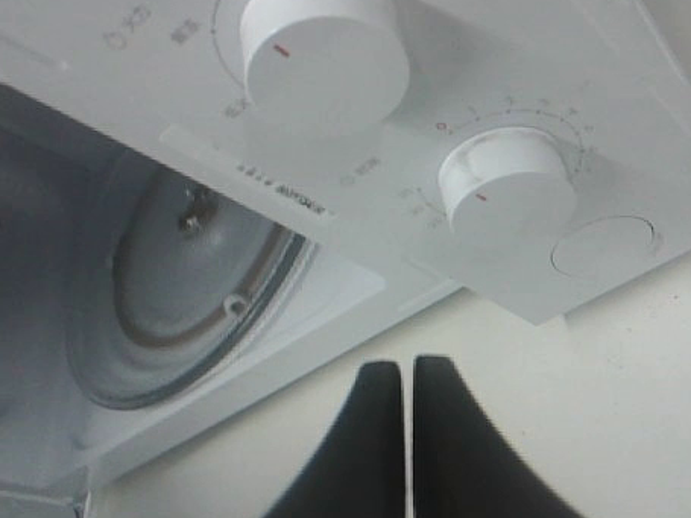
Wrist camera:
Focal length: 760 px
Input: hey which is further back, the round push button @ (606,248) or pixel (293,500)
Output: The round push button @ (606,248) is deeper.
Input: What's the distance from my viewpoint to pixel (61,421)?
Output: Close to 0.473 meters.
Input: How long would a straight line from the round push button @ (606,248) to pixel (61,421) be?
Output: About 0.350 meters.
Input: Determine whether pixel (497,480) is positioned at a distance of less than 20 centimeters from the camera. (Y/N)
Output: Y.
